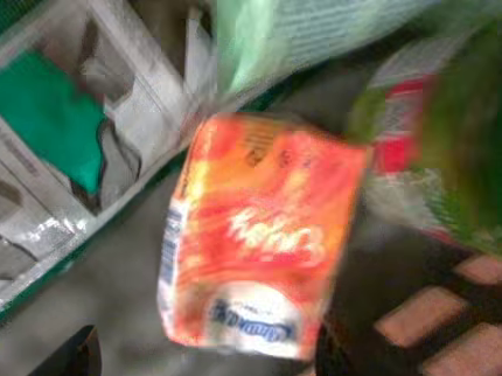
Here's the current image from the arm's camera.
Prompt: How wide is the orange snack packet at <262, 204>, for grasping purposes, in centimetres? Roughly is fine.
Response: 6

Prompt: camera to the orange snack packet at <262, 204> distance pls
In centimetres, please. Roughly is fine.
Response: 12

